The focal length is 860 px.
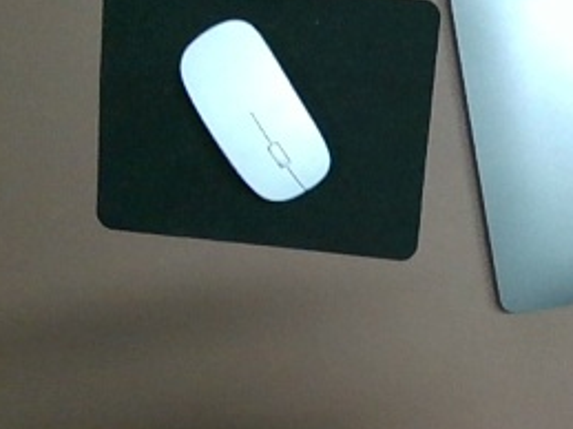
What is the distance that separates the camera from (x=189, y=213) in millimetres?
569

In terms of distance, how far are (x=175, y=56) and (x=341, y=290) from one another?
0.18 meters

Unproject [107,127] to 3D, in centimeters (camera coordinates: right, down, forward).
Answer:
(-10.9, -5.3, 57.2)

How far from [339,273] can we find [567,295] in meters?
0.15

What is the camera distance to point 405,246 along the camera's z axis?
54.6 centimetres

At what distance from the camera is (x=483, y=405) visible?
0.55 metres

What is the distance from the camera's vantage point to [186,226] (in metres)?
0.57

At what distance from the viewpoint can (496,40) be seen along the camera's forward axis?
0.51m

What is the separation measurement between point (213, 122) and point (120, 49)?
79 mm

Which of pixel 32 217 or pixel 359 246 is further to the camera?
pixel 32 217

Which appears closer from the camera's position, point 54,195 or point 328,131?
point 328,131

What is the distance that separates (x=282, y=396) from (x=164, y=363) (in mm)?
80

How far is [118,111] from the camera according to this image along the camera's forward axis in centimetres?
57.0

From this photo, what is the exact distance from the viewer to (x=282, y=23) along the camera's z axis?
0.54 m

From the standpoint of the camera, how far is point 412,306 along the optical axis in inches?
21.65

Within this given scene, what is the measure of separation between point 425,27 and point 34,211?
276mm

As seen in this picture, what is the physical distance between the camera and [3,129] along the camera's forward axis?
588mm

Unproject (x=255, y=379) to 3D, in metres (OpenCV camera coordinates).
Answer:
(-0.020, 0.110, 0.577)

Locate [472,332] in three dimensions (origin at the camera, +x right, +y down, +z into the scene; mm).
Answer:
(120, 77, 544)

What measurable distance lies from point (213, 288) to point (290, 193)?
85 mm
